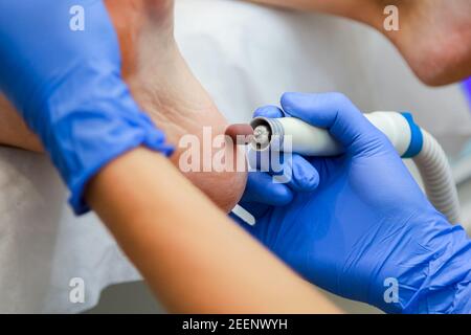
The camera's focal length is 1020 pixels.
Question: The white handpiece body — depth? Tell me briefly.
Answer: Looks like 69.4 centimetres.

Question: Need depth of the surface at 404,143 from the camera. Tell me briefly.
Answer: Looks like 72.6 centimetres.

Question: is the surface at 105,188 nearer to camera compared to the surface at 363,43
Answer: yes

